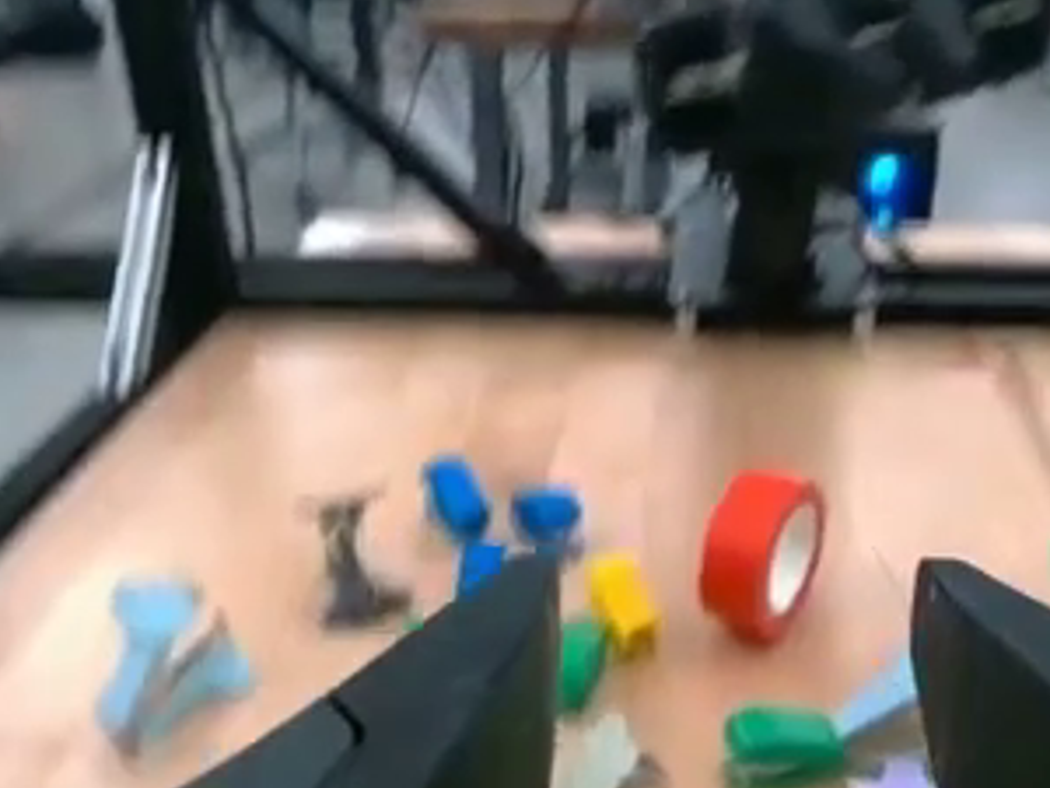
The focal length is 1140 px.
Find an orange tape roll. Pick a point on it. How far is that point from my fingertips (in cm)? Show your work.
Where the fingertips would meet: at (753, 614), depth ≈ 10.9 cm
Orange tape roll: at (768, 523), depth ≈ 41.2 cm
Ahead = object depth - fingertip depth = 41.2 - 10.9 = 30.3 cm
Right of the fingertips ≈ 3.5 cm
Down from the fingertips ≈ 1.9 cm
Total distance = √(ahead² + right² + down²) = √(30.3² + 3.5² + 1.9²) = 30.6 cm
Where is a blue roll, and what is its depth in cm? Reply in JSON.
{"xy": [449, 478], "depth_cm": 50.2}
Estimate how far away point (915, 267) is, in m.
0.74
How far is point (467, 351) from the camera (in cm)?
67.3
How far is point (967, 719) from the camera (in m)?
0.09
